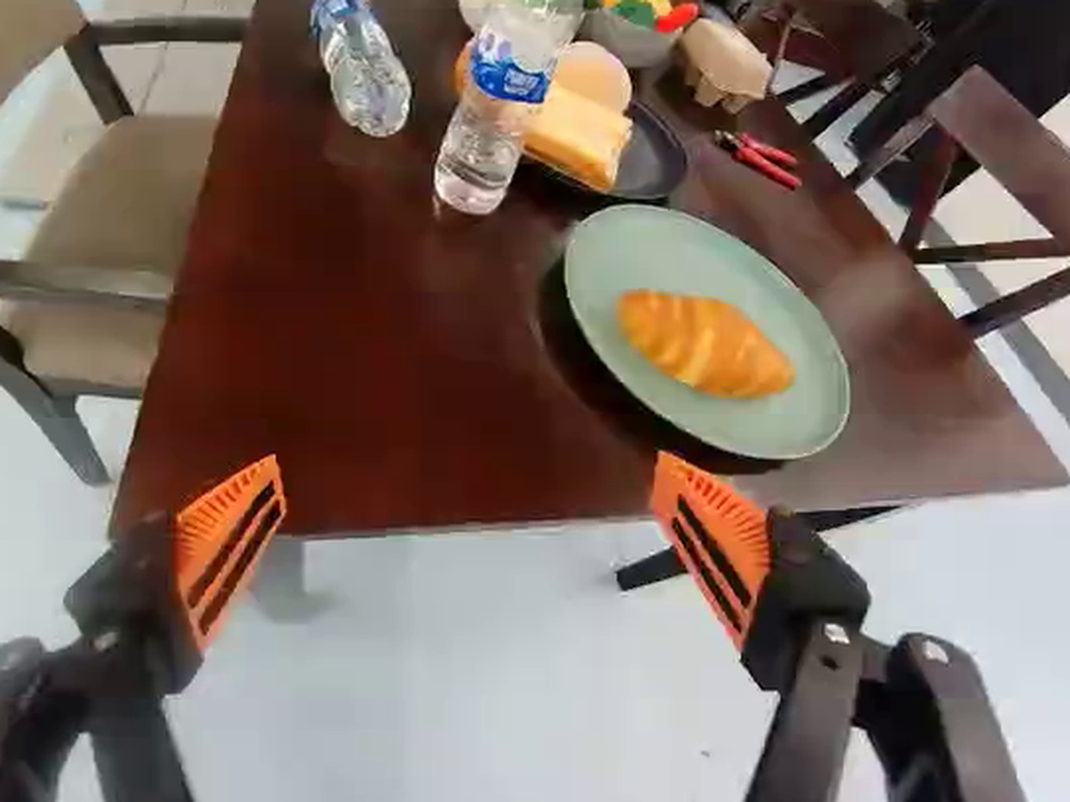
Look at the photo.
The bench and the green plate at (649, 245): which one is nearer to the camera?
The bench

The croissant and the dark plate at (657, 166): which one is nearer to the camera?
The croissant

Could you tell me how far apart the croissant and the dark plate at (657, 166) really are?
0.281 meters

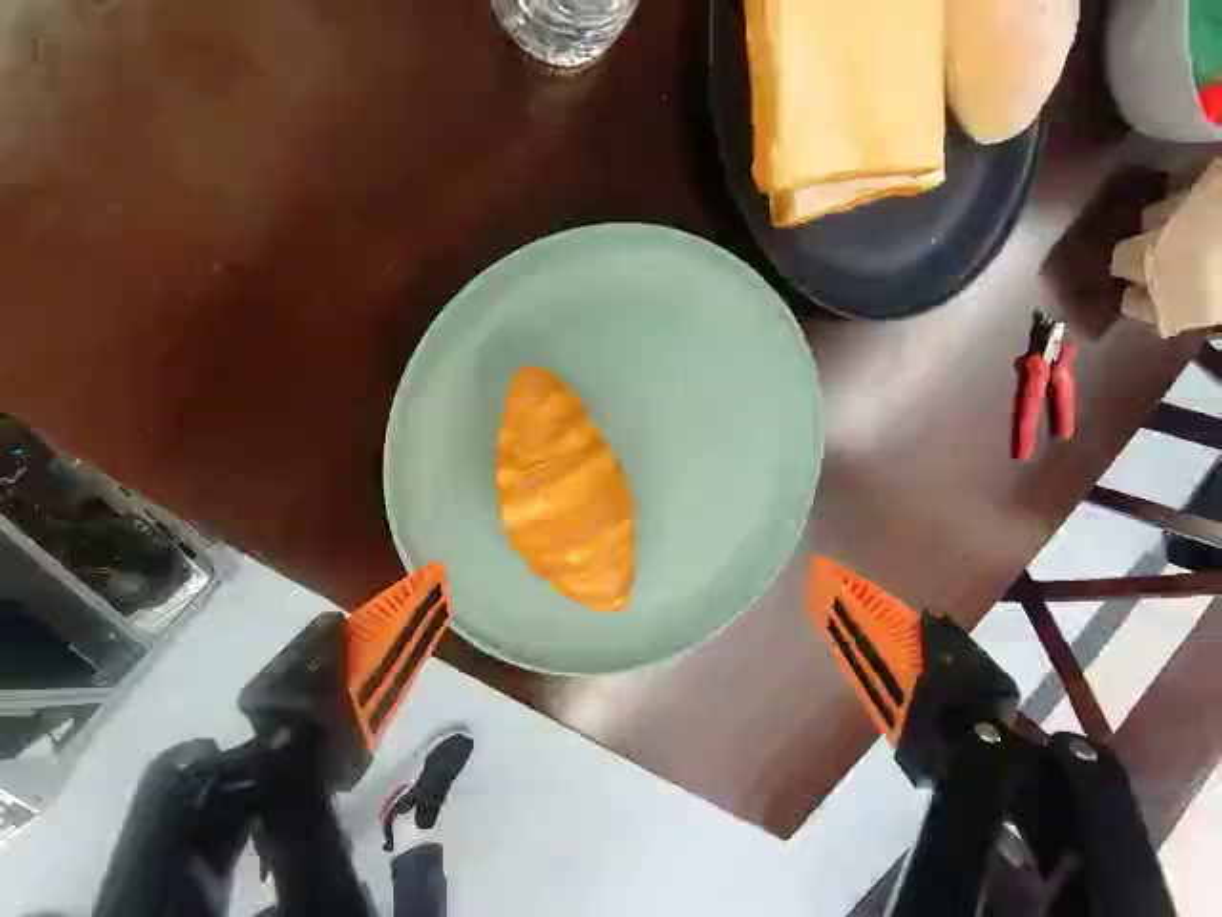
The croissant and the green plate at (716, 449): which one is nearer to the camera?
The croissant

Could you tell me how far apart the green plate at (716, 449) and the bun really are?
0.253 meters

